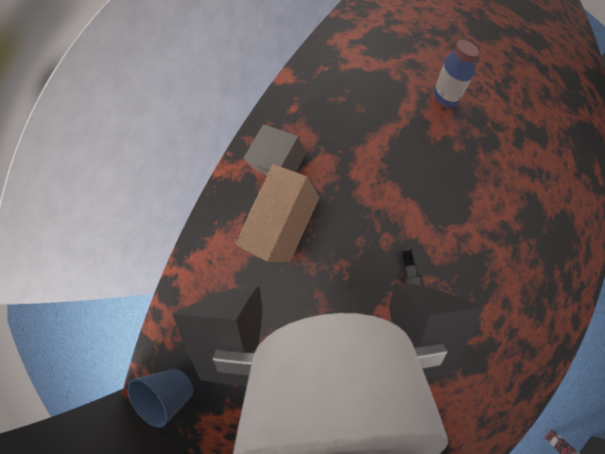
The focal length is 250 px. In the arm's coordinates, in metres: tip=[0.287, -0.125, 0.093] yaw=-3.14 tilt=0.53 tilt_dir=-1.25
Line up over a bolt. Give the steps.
Bolt: at (410, 269)
Going straight down, the gripper lands at: (342, 277)
Error right in the image ≈ 0.083 m
Error up in the image ≈ 0.009 m
Image right, in the arm's axes = (cos(yaw), sin(yaw)) = (cos(-3.14), sin(-3.14)) = (-1.000, -0.002)
Image up, in the arm's axes = (-sin(yaw), cos(yaw)) = (0.002, -1.000)
Move = error right × image right + error up × image up = 0.083 × (-1.000, -0.002) + 0.009 × (0.002, -1.000) = (-0.083, -0.009) m
Goal = tip + move = (0.287, -0.125) + (-0.083, -0.009) = (0.204, -0.134) m
Length of the move = √((-0.083)² + (-0.009)²) = 0.083 m
Lined up before the move (within 0.02 m)? 0.083 ≥ 0.02, so no
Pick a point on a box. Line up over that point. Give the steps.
Box: at (278, 216)
Going straight down, the gripper lands at: (342, 277)
Error right in the image ≈ -0.058 m
Error up in the image ≈ 0.065 m
Image right, in the arm's axes = (cos(yaw), sin(yaw)) = (cos(-3.14), sin(-3.14)) = (-1.000, -0.002)
Image up, in the arm's axes = (-sin(yaw), cos(yaw)) = (0.002, -1.000)
Move = error right × image right + error up × image up = -0.058 × (-1.000, -0.002) + 0.065 × (0.002, -1.000) = (0.058, -0.065) m
Goal = tip + move = (0.287, -0.125) + (0.058, -0.065) = (0.345, -0.190) m
Length of the move = √(0.058² + (-0.065)²) = 0.087 m
Lined up before the move (within 0.02 m)? 0.087 ≥ 0.02, so no
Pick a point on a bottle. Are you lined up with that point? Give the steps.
Bottle: at (456, 74)
Going straight down, the gripper lands at: (342, 277)
Error right in the image ≈ 0.164 m
Error up in the image ≈ 0.248 m
Image right, in the arm's axes = (cos(yaw), sin(yaw)) = (cos(-3.14), sin(-3.14)) = (-1.000, -0.002)
Image up, in the arm's axes = (-sin(yaw), cos(yaw)) = (0.002, -1.000)
Move = error right × image right + error up × image up = 0.164 × (-1.000, -0.002) + 0.248 × (0.002, -1.000) = (-0.164, -0.248) m
Goal = tip + move = (0.287, -0.125) + (-0.164, -0.248) = (0.123, -0.373) m
Length of the move = √((-0.164)² + (-0.248)²) = 0.297 m
Lined up (within 0.02 m)? 0.297 ≥ 0.02, so no
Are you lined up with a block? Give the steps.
Block: at (275, 150)
Going straight down, the gripper lands at: (342, 277)
Error right in the image ≈ -0.075 m
Error up in the image ≈ 0.153 m
Image right, in the arm's axes = (cos(yaw), sin(yaw)) = (cos(-3.14), sin(-3.14)) = (-1.000, -0.002)
Image up, in the arm's axes = (-sin(yaw), cos(yaw)) = (0.002, -1.000)
Move = error right × image right + error up × image up = -0.075 × (-1.000, -0.002) + 0.153 × (0.002, -1.000) = (0.075, -0.153) m
Goal = tip + move = (0.287, -0.125) + (0.075, -0.153) = (0.362, -0.278) m
Length of the move = √(0.075² + (-0.153)²) = 0.170 m
Lined up (within 0.02 m)? 0.170 ≥ 0.02, so no
